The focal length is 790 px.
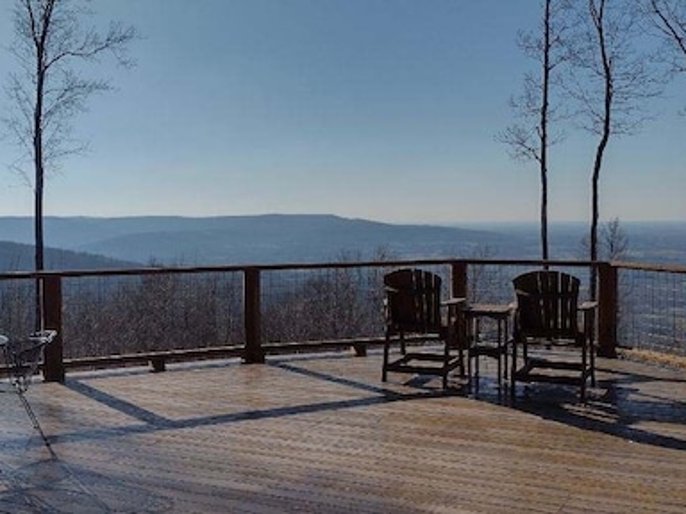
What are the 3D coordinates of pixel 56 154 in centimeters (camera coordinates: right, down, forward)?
(-485, -174, 1306)

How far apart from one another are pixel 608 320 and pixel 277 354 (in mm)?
3149

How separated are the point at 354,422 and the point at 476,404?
103 centimetres

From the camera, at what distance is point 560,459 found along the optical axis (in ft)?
14.2

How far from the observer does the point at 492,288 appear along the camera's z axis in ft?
30.7

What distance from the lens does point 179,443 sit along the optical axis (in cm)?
456

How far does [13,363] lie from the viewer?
4395mm

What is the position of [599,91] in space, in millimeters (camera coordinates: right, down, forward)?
(4962, -3214, 15837)

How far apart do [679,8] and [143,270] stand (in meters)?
9.85

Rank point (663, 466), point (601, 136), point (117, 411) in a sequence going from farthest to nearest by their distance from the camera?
point (601, 136)
point (117, 411)
point (663, 466)

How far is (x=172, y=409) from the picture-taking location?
5428 mm

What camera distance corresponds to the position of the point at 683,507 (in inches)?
142

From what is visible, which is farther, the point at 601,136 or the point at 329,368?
the point at 601,136

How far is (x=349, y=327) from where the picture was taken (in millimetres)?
11870

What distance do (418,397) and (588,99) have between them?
1160 cm

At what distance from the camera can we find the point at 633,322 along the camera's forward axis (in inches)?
308

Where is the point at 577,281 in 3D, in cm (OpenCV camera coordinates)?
(169, 18, 589)

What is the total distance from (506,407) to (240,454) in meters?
2.10

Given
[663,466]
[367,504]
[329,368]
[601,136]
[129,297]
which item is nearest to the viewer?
[367,504]

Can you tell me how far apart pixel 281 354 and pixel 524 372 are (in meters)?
2.61

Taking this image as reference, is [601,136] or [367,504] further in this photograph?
[601,136]

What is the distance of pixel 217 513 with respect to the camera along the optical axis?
11.2ft
